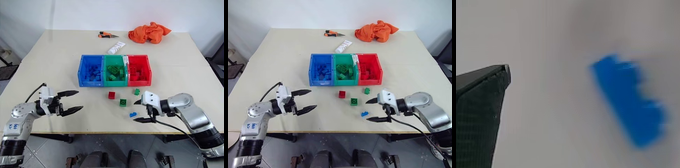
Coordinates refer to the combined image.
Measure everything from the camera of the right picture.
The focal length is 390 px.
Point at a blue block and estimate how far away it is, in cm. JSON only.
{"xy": [629, 101], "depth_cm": 16.3}
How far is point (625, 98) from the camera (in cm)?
16.3
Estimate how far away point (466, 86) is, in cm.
8.0
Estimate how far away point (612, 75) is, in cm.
16.6
